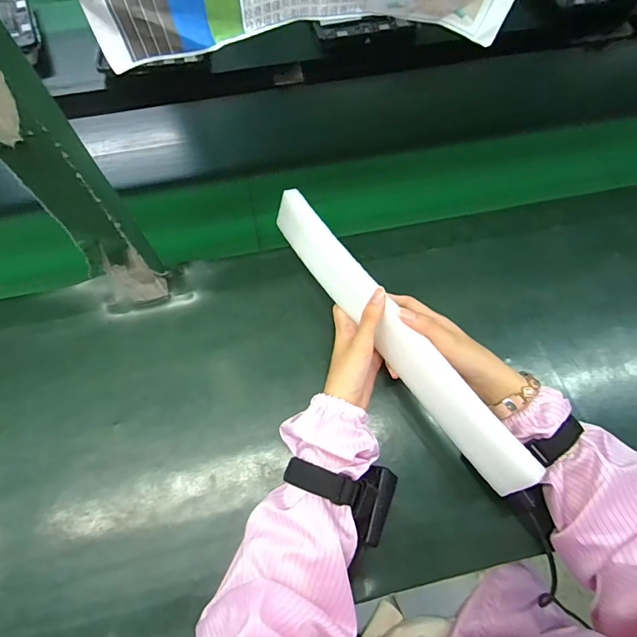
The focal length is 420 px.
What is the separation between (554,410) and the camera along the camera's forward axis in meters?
0.390

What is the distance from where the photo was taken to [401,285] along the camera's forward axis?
1.711 feet

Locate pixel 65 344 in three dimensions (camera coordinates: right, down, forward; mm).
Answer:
(-292, 30, 484)

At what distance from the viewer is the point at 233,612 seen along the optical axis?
0.330 meters

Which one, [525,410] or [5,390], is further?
[5,390]

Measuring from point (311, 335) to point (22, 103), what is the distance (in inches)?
12.80

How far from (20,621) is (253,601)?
0.258 m

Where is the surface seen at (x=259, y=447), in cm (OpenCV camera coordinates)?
(-6.3, 13.8, 44.8)

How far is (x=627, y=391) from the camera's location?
477 millimetres

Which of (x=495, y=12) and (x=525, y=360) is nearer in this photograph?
(x=495, y=12)

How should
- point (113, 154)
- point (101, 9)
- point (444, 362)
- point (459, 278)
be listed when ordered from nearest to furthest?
1. point (101, 9)
2. point (444, 362)
3. point (459, 278)
4. point (113, 154)

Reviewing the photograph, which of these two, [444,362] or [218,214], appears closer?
[444,362]

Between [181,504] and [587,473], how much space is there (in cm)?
39.1

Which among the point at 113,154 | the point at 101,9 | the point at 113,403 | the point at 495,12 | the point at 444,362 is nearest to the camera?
the point at 101,9

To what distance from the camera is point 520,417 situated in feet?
1.324

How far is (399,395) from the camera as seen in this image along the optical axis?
1.551ft

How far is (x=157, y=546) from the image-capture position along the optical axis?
0.418m

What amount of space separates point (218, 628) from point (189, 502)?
121 millimetres

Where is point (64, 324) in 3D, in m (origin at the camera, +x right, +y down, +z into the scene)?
(-0.297, 0.007, 0.492)

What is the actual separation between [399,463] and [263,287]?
0.252 metres

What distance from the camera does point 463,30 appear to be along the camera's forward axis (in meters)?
0.321

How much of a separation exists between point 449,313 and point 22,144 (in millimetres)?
443

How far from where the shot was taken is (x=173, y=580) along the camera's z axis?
0.406 metres
